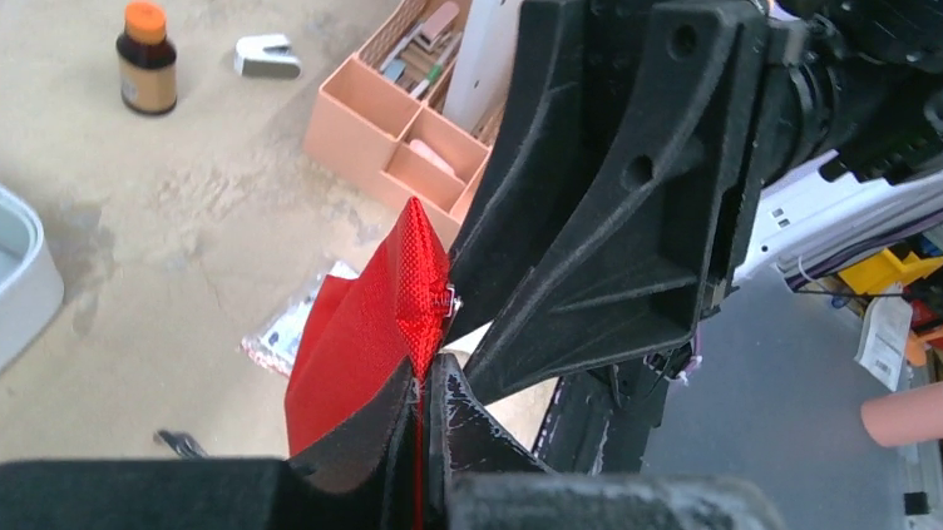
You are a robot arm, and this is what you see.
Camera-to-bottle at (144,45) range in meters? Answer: about 0.434 metres
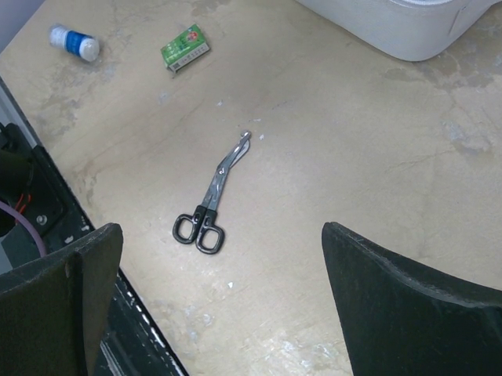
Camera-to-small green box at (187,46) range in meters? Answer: about 0.422 metres
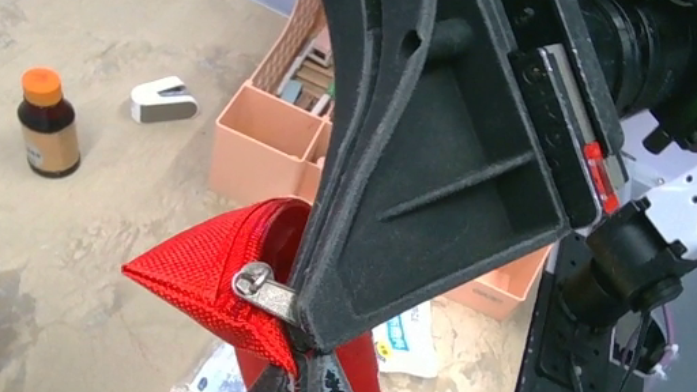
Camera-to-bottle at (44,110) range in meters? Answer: about 0.480 metres
